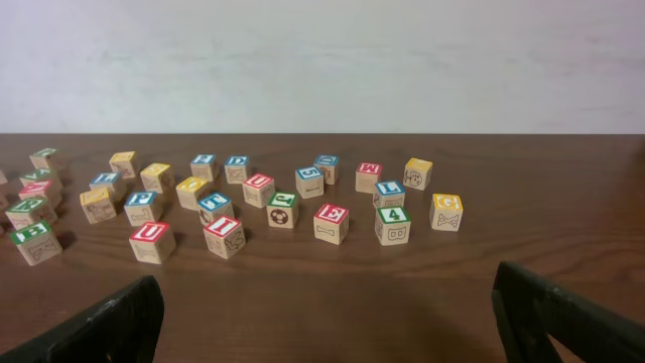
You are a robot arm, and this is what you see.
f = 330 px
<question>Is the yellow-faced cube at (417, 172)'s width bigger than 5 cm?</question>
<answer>No.</answer>
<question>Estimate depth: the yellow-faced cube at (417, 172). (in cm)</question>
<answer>43.8</answer>
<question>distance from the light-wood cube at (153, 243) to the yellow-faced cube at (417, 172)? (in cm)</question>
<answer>32.6</answer>
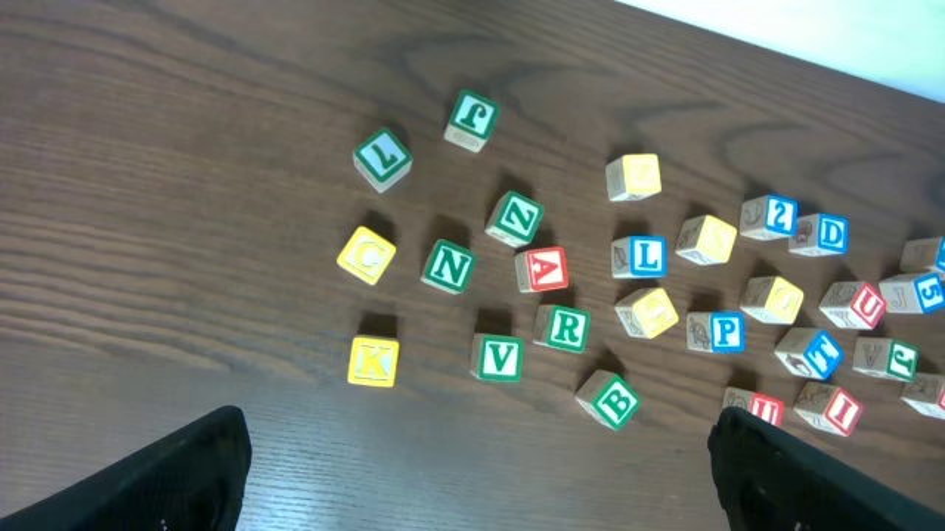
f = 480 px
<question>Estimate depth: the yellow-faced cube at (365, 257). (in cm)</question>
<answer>32.1</answer>
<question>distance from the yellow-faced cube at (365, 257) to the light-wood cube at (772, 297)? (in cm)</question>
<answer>32.0</answer>
